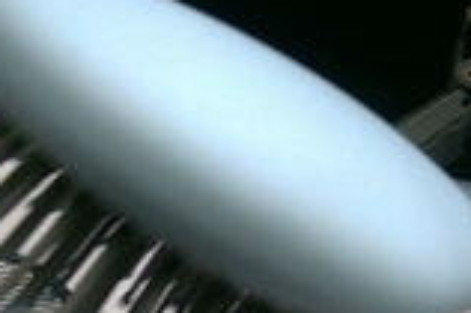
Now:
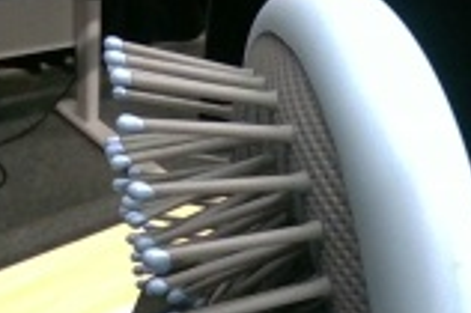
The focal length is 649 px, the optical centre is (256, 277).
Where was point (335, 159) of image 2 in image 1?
moved
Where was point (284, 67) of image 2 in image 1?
moved
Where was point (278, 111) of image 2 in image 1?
moved
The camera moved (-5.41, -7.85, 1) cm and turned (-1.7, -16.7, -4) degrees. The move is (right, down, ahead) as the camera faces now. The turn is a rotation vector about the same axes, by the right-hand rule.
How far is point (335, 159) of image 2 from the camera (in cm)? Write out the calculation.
In image 1: it moved, so can't triangulate
Depth by eye ≈ 7.6 cm
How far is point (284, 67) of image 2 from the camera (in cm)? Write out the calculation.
In image 1: it moved, so can't triangulate
Depth by eye ≈ 8.6 cm
